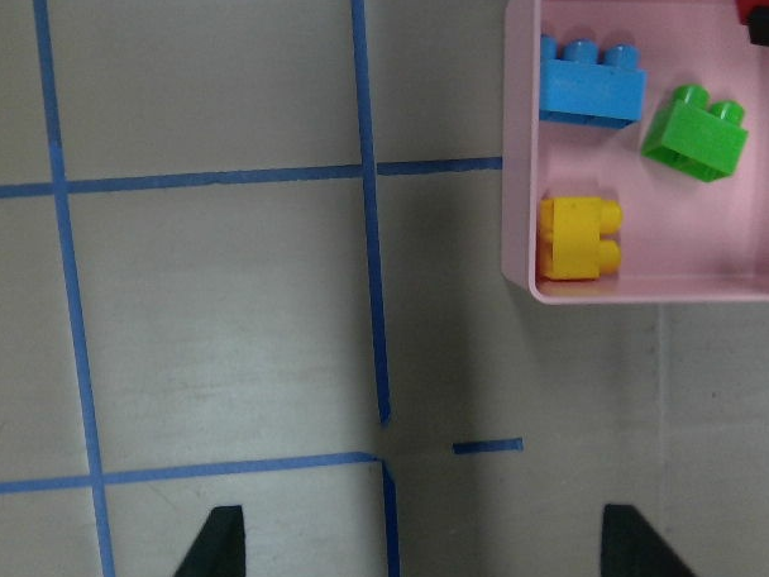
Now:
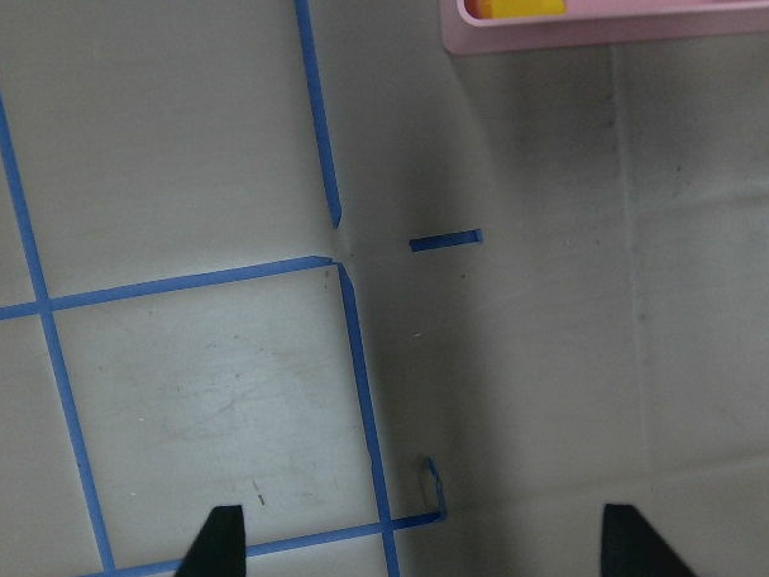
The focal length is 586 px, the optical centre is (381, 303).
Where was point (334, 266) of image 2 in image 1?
[378, 462]
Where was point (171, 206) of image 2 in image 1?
[229, 397]
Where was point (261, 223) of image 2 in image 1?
[313, 418]
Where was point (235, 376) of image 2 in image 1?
[273, 558]
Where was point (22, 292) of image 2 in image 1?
[77, 466]
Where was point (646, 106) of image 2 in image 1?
[688, 337]
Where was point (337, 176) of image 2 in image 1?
[389, 380]
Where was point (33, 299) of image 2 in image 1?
[87, 472]
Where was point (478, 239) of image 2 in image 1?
[518, 447]
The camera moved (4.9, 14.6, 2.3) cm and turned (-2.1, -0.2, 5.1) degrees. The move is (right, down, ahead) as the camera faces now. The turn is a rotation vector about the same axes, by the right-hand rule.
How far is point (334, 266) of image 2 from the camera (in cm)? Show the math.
Match in image 1: (378, 462)
Lens distortion: small
With the camera's turn undone = (378, 462) rotated by (2.1, 0.2, -5.1) degrees = (393, 439)
Shift in y = 439 - 266 = 173 px
Pixels from centre = 439 - 303 = 136 px
Depth = (focal length * move down - pixels from centre * move ahead) / shift = (586 * 14.6 - 136 * 2.3) / 173 = (8555.6 - 312.8) / 173 = 8242.8 / 173 = 47.6 cm
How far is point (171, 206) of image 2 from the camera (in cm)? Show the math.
Match in image 1: (229, 397)
Lens distortion: small
With the camera's turn undone = (229, 397) rotated by (2.1, 0.2, -5.1) degrees = (240, 388)
Shift in y = 388 - 206 = 182 px
Pixels from centre = 388 - 303 = 85 px
Depth = (focal length * move down - pixels from centre * move ahead) / shift = (586 * 14.6 - 85 * 2.3) / 182 = (8555.6 - 195.5) / 182 = 8360.1 / 182 = 45.9 cm
